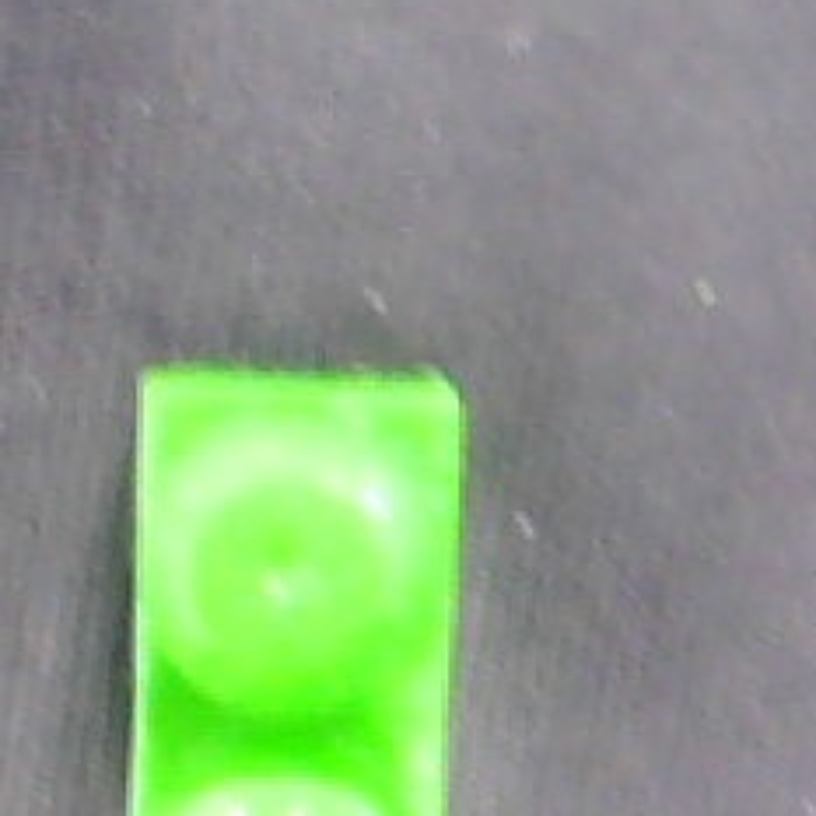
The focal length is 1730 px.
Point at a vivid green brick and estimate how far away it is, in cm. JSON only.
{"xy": [302, 492], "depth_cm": 15.3}
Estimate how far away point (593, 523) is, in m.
0.188
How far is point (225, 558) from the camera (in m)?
0.153
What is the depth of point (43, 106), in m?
0.181
